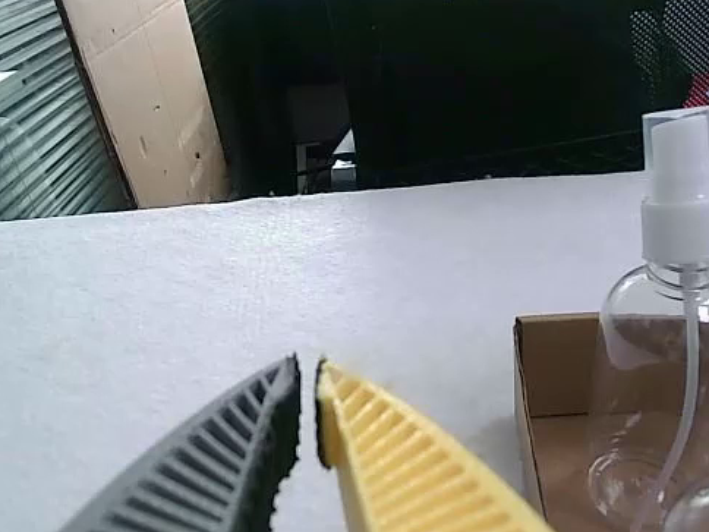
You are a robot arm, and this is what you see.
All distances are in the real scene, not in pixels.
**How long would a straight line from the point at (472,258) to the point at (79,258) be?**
26.9 cm

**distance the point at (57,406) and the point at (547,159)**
48.8 cm

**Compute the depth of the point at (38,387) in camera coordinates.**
36.2 cm

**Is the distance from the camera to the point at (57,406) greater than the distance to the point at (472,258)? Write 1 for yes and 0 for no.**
0

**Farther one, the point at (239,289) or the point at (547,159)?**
The point at (547,159)

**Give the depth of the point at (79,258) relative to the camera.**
46.1 cm

